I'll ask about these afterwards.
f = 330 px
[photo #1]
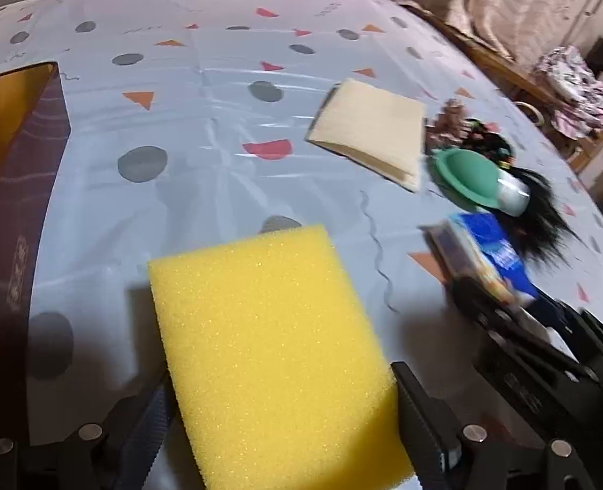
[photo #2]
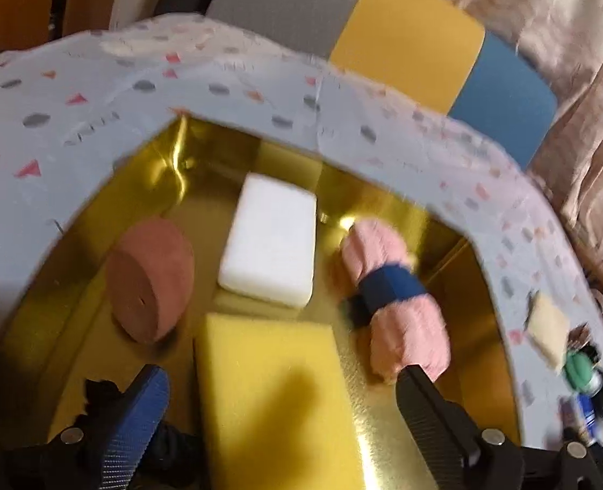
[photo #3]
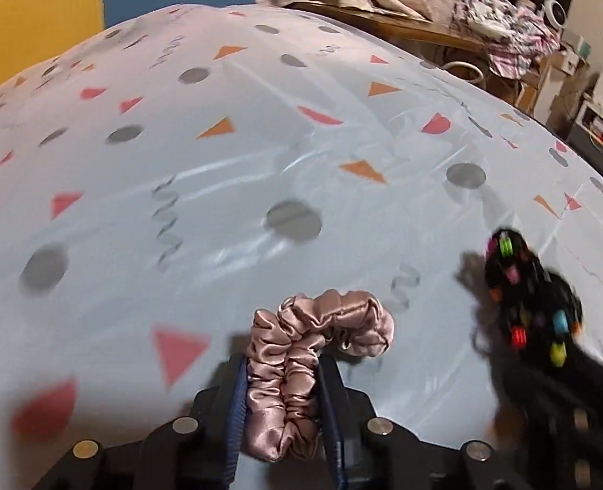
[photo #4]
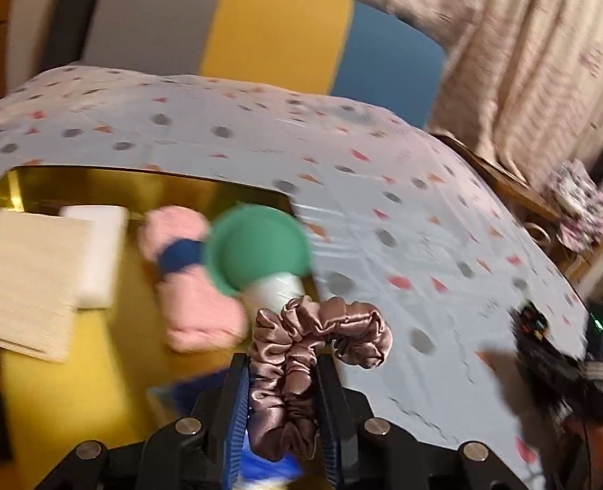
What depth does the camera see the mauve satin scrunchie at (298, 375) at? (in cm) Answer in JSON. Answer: {"answer_cm": 10.4}
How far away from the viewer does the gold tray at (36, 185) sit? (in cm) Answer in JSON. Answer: {"answer_cm": 23.5}
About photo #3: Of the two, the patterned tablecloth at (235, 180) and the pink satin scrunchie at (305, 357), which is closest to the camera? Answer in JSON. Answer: {"answer": "pink satin scrunchie"}
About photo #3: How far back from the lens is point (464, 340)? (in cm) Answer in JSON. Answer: {"answer_cm": 13.8}
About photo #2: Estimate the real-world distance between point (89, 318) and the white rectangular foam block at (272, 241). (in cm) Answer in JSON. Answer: {"answer_cm": 11.9}
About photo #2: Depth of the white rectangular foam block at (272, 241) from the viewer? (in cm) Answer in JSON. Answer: {"answer_cm": 20.6}
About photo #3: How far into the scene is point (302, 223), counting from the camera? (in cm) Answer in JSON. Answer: {"answer_cm": 17.5}
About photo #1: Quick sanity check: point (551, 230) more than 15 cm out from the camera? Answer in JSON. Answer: {"answer": true}
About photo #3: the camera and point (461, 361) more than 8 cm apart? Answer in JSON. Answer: {"answer": true}
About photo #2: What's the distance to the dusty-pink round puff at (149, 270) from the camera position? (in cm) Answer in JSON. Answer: {"answer_cm": 13.5}
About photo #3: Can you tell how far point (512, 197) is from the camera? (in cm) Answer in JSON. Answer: {"answer_cm": 22.2}
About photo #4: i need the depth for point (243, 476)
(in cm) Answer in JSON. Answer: {"answer_cm": 12.6}
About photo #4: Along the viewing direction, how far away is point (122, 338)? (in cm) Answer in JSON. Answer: {"answer_cm": 18.9}
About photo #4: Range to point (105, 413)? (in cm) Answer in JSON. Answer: {"answer_cm": 12.3}
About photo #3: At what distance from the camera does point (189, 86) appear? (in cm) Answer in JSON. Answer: {"answer_cm": 27.1}
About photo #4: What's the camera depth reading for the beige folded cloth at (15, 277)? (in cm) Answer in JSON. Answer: {"answer_cm": 13.6}
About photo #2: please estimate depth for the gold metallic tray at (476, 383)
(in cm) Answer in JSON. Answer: {"answer_cm": 20.2}
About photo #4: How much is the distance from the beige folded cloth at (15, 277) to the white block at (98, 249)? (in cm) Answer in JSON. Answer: {"answer_cm": 7.5}
